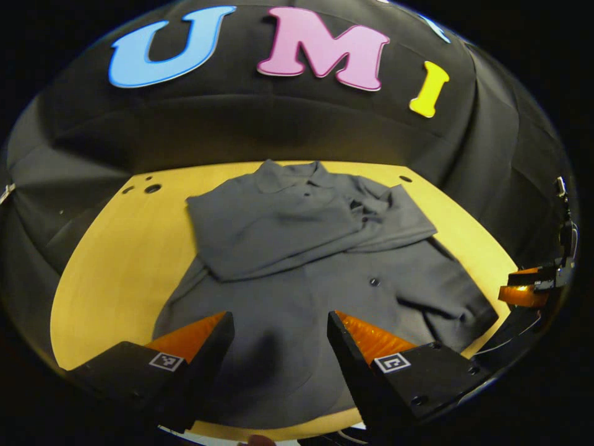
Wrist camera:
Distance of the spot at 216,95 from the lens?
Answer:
37.6 cm
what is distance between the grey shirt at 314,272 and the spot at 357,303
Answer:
7.7 cm
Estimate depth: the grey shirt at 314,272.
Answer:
26.3 cm
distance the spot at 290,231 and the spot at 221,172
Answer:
38.6 cm
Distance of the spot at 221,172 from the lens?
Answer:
54.2 cm
